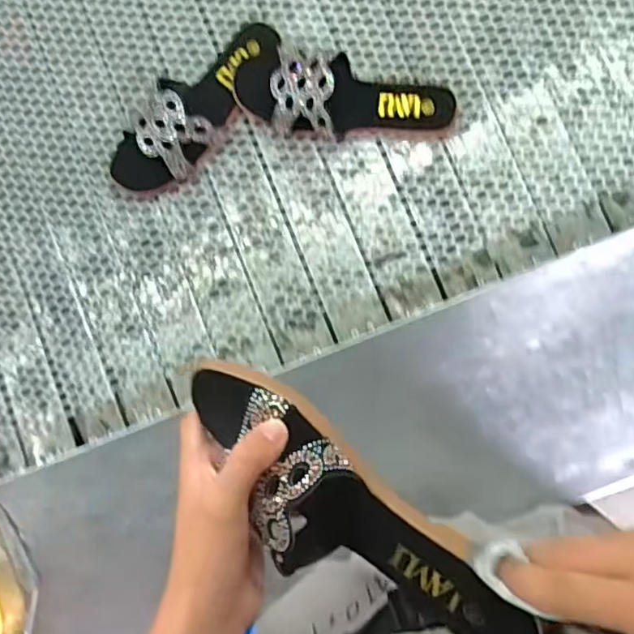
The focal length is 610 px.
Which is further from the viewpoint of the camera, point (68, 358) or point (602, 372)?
point (68, 358)

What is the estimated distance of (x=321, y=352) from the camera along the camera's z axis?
0.682 m

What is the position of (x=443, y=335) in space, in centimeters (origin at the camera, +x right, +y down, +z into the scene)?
(13.5, 1.9, 65.1)

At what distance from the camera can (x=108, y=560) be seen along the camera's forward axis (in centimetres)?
69.5

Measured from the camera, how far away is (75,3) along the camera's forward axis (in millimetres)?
725

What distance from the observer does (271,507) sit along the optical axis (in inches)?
13.59

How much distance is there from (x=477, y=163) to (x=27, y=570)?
0.685 m

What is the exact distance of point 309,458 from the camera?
1.104ft

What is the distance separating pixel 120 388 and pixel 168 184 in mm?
247

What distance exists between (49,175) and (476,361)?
0.544 meters

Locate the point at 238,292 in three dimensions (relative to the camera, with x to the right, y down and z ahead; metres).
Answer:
(-0.090, -0.029, 0.698)

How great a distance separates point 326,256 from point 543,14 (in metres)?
0.367

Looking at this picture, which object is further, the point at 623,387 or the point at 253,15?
the point at 253,15

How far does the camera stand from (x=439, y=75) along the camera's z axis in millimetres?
692

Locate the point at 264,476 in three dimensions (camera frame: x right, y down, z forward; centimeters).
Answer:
(-3.0, 9.2, 35.0)

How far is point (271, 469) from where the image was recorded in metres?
0.348

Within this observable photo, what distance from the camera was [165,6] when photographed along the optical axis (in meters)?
0.718

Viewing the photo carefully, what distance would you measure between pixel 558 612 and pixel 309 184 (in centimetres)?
51.7

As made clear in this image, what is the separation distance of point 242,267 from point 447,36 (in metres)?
0.352

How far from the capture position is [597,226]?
67.4 cm
